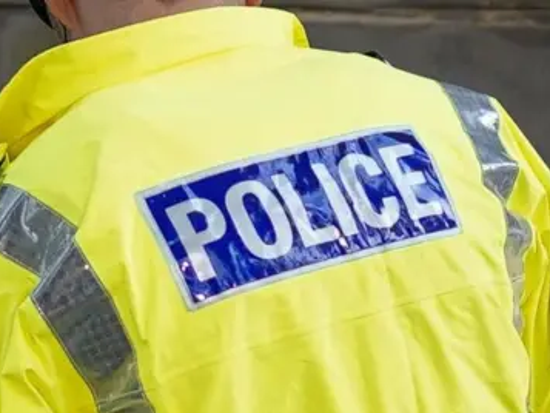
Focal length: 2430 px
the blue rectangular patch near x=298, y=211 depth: 2.33 metres
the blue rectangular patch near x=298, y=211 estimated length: 0.28 metres
